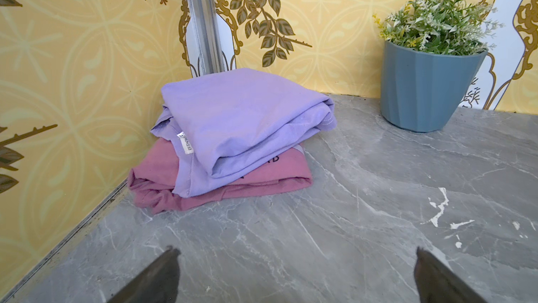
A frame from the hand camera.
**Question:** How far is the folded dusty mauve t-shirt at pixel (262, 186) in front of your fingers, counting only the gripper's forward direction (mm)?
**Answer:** Estimated 164 millimetres.

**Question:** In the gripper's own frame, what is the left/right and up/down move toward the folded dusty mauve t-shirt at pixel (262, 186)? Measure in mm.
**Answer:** The gripper should go 35 millimetres to the left and 99 millimetres down.

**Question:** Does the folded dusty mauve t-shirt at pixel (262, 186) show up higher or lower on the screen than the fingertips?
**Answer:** The folded dusty mauve t-shirt at pixel (262, 186) is higher in the frame.

